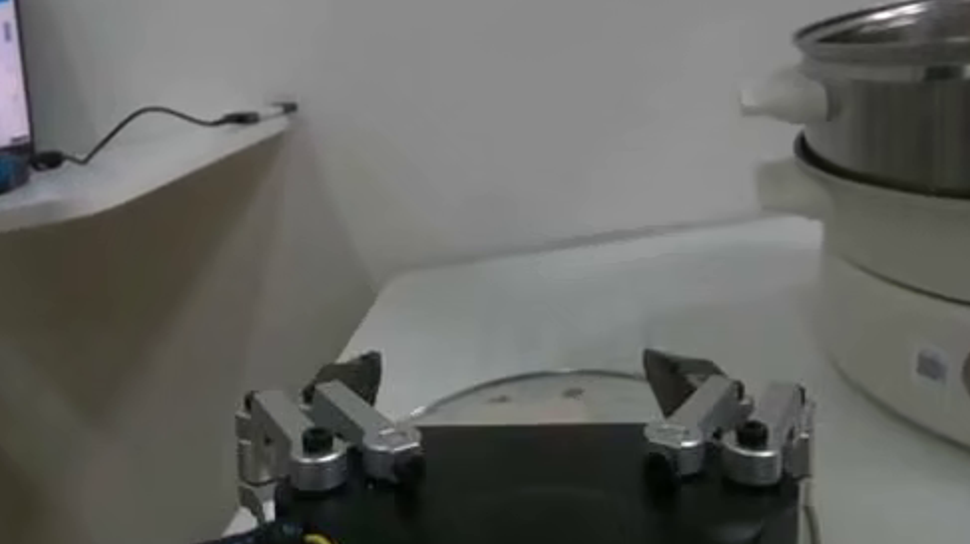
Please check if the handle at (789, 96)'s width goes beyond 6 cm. Nope.
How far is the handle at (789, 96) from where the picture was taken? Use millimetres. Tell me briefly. The depth of the handle at (789, 96) is 376 mm.
